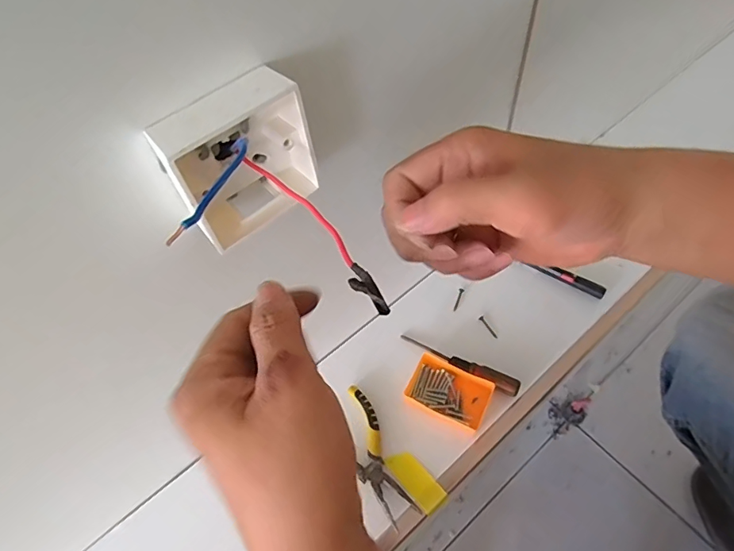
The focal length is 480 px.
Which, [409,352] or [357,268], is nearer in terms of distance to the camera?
[357,268]

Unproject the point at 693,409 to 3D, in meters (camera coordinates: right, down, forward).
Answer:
(0.292, 0.120, 0.430)

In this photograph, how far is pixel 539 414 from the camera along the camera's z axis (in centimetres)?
74.7

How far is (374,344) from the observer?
0.62 m

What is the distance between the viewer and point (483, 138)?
241 mm

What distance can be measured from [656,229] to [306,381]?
0.20 metres

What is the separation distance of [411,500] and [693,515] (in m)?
0.42

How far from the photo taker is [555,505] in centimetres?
68.8

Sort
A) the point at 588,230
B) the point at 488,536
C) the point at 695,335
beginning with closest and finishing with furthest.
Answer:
the point at 588,230 → the point at 695,335 → the point at 488,536

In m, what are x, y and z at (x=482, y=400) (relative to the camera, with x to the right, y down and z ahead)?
(0.138, 0.151, 0.579)

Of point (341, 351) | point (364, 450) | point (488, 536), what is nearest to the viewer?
point (364, 450)

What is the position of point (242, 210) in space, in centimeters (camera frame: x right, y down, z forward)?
(-9.4, -4.9, 36.2)

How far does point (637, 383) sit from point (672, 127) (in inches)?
18.04

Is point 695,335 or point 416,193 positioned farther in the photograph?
point 695,335

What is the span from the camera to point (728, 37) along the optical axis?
78.6 centimetres

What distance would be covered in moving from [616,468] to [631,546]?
100 millimetres

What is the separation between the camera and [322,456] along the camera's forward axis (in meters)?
0.20

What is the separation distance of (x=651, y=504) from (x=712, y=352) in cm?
38.0

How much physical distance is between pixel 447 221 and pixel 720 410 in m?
0.35

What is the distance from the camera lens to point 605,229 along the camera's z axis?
238 mm

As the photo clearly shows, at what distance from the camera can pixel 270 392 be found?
0.658 feet

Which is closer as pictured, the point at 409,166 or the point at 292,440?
the point at 292,440

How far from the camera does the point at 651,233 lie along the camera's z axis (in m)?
0.25
